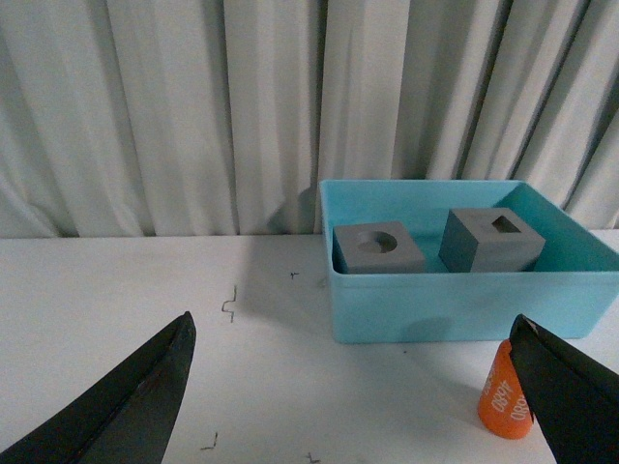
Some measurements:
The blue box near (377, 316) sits 0.319m from the gripper's fingertips.
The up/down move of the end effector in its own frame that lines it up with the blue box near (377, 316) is 0.207m down.
